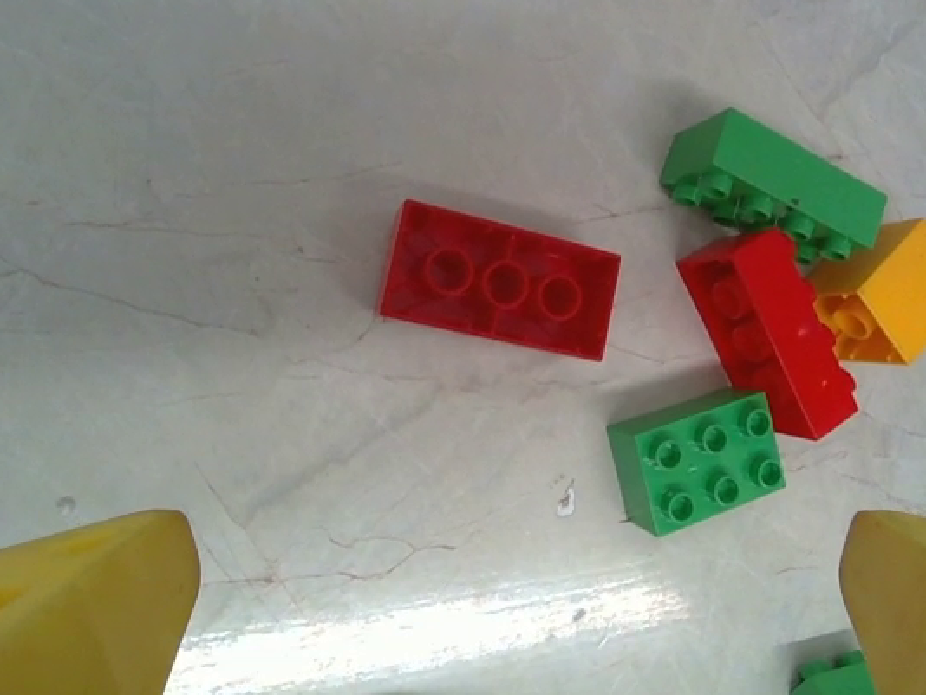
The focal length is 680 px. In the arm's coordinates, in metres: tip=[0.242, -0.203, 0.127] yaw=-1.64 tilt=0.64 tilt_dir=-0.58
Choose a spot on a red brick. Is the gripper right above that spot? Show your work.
Red brick: pixel (500, 279)
Where the gripper would land: (388, 448)
Offset right in the picture ≈ 0.027 m
Offset up in the picture ≈ 0.048 m
Picture right, in the arm's axes = (cos(yaw), sin(yaw)) = (cos(-1.64), sin(-1.64)) = (-0.069, -0.998)
Picture up, in the arm's axes = (-sin(yaw), cos(yaw)) = (0.998, -0.069)
Move = offset right · picture right + offset up · picture up = 0.027 · (-0.069, -0.998) + 0.048 · (0.998, -0.069) = (0.046, -0.030) m
New position = tip + move = (0.242, -0.203) + (0.046, -0.030) = (0.288, -0.233) m
Distance to move = √(0.046² + (-0.030)²) = 0.055 m
Lined up (within 0.02 m)? 0.055 ≥ 0.02, so no
